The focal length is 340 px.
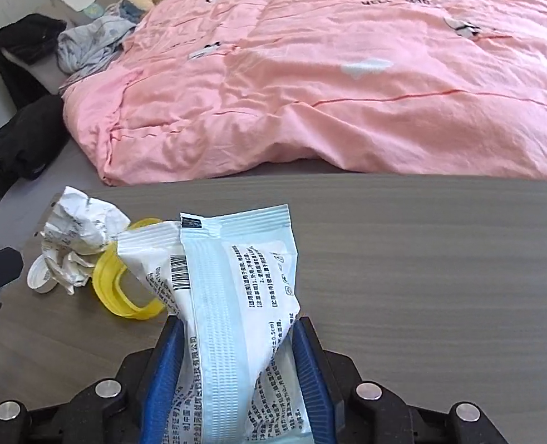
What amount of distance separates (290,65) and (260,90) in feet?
0.224

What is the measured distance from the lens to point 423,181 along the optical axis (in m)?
0.224

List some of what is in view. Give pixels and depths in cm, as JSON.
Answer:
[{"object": "white-and-blue packet", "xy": [233, 312], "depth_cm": 10.9}]

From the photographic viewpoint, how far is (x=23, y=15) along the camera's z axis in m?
1.261

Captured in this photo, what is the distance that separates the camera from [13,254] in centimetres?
14.6

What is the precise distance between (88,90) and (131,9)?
105.8cm

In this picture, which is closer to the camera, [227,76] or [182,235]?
[182,235]

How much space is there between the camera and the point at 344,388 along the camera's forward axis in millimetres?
77

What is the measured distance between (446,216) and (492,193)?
0.142 ft

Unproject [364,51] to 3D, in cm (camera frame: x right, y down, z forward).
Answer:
(15.7, -28.3, 50.6)

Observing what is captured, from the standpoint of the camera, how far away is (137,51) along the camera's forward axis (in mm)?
1017

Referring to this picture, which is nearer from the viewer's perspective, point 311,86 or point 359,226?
point 359,226

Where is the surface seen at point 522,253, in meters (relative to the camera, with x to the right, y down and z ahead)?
(0.156, 0.017, 0.171)

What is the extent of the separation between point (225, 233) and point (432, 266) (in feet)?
0.405

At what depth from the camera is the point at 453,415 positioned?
64 mm

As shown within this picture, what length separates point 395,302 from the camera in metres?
0.178

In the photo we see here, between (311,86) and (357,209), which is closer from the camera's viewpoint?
(357,209)

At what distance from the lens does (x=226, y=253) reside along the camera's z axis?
12.8 centimetres
